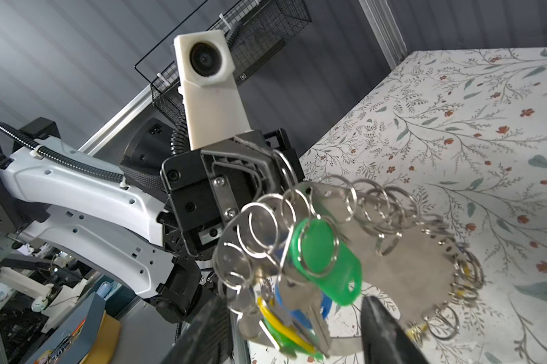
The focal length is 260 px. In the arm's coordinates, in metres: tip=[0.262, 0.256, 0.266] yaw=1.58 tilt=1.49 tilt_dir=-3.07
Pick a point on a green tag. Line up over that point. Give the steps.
Green tag: pixel (344, 277)
Spot straight below the gripper: (316, 330)
Offset right in the picture ~ 0.017 m
Offset up in the picture ~ 0.013 m
Picture right, in the arm's axes = (cos(yaw), sin(yaw)) = (cos(1.58), sin(1.58)) = (-0.009, 1.000)
Picture up, in the arm's axes = (-sin(yaw), cos(yaw)) = (-1.000, -0.009)
Move = offset right * picture right + offset up * picture up = 0.017 * (-0.009, 1.000) + 0.013 * (-1.000, -0.009) = (-0.013, 0.017) m
New position = tip + move = (0.262, 0.256) + (-0.013, 0.017) = (0.249, 0.273) m
Distance to move = sqrt((-0.013)**2 + 0.017**2) = 0.021 m
Already lined up (within 0.02 m)? 0.021 >= 0.02, so no
